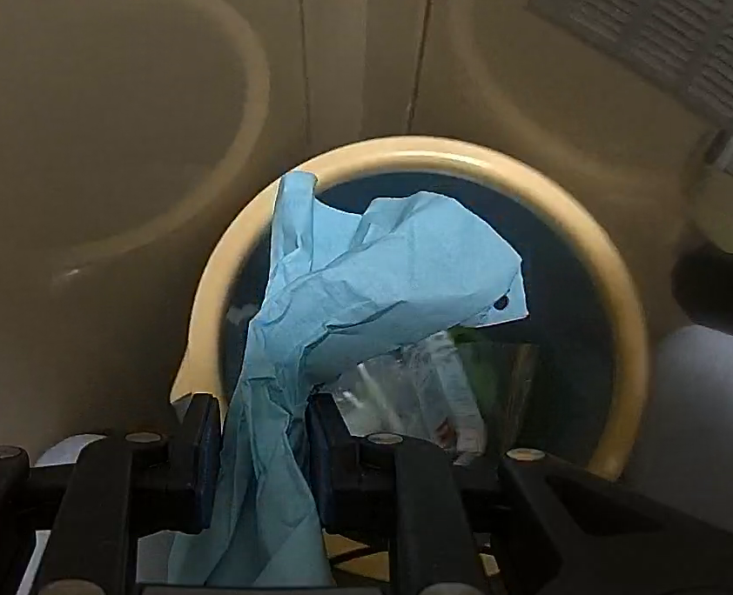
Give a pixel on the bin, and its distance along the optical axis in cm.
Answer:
(625, 317), 39.2 cm

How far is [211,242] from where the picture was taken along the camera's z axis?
0.427m

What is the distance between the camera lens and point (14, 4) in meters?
0.176

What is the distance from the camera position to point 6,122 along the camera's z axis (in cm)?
20.6

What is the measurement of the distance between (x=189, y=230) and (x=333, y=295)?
0.869ft

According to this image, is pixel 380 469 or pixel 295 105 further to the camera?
pixel 295 105

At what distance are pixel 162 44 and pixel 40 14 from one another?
0.076 m

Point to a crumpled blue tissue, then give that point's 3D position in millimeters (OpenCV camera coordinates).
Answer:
[351,282], at (-3, -3, 148)

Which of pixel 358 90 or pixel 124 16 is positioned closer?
pixel 124 16

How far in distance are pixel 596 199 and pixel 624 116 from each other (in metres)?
0.088

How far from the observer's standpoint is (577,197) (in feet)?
1.498

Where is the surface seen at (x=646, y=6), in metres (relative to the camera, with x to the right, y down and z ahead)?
(0.151, -0.146, 0.290)

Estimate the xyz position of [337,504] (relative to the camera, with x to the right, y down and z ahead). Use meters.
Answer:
(-0.004, 0.032, 0.098)

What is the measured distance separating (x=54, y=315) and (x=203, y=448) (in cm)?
24.5

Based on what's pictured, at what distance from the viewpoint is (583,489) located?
0.089 metres

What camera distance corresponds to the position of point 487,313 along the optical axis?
0.155 m

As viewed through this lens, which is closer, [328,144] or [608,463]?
[608,463]

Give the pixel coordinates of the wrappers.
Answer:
(420, 395)

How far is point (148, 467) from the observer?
97mm

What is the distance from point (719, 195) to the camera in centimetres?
36.2
